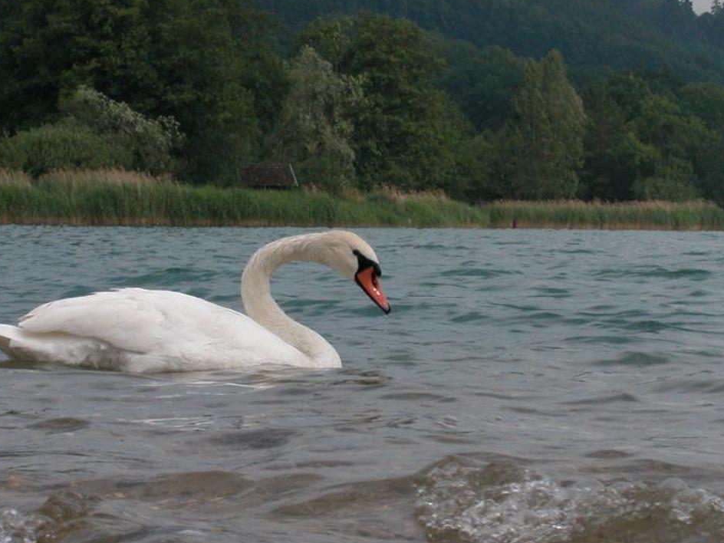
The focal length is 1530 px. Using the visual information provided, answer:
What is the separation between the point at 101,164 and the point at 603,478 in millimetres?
41347

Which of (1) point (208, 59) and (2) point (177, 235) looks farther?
(1) point (208, 59)

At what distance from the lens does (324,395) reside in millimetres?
7590

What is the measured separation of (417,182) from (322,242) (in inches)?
2673

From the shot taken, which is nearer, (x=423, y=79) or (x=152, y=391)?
(x=152, y=391)

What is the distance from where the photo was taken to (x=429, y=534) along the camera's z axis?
4.39 metres

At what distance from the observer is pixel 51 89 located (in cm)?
6094

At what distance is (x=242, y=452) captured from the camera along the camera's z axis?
5.81 metres

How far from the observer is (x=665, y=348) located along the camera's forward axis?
32.7 feet

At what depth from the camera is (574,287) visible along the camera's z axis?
1627 cm

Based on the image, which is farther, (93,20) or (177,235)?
(93,20)

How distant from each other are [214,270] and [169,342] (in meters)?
9.47

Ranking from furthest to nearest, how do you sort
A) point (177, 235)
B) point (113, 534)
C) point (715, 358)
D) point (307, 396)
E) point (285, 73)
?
point (285, 73) → point (177, 235) → point (715, 358) → point (307, 396) → point (113, 534)

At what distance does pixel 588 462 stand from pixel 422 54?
74.4 metres

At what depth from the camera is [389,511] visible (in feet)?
15.5

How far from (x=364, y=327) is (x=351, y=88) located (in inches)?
2443

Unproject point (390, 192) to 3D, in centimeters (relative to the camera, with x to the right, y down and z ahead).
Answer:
(100, -282, 5494)

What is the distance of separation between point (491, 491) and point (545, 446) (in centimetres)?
118

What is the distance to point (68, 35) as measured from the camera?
60380 millimetres

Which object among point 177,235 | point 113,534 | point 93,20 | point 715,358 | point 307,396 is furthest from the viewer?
point 93,20

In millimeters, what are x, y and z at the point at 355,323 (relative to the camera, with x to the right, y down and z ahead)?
(-53, 408, 12067)

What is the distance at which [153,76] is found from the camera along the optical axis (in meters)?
59.9

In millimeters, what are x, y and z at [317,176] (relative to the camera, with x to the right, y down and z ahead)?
(-1907, -4087, 65885)
